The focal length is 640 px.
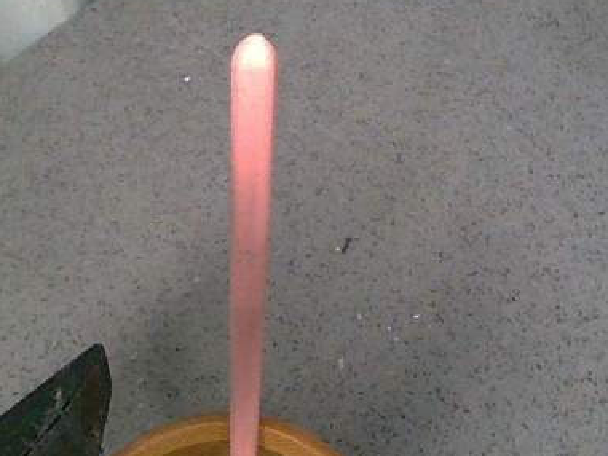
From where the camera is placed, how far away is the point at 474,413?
286 mm

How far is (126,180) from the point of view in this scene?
13.58 inches

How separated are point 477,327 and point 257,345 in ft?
0.623

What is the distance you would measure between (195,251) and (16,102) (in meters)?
0.150

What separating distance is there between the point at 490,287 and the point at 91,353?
0.252 meters

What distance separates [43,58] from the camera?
388 mm

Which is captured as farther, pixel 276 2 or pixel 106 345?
pixel 276 2

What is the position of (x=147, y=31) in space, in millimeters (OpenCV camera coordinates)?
(-99, -125, 399)

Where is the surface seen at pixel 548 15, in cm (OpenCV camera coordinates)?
(15.8, -13.8, 40.6)

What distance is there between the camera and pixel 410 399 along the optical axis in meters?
0.289

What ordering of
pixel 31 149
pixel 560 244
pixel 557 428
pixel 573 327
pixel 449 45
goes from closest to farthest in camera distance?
pixel 557 428, pixel 573 327, pixel 560 244, pixel 31 149, pixel 449 45

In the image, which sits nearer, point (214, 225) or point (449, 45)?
point (214, 225)

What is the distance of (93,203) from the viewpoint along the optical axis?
33.8cm

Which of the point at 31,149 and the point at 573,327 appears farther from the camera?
the point at 31,149

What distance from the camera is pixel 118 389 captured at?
0.955ft

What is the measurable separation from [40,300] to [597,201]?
0.293m

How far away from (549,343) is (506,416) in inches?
1.69

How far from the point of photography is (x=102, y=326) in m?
0.305

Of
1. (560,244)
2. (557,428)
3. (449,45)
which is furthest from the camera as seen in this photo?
(449,45)

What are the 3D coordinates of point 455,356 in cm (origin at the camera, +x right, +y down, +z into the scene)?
(7.1, 6.0, 29.9)

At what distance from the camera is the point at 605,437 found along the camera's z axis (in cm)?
28.2

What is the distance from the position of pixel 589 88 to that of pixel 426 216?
0.138 m

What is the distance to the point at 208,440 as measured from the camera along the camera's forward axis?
0.164m
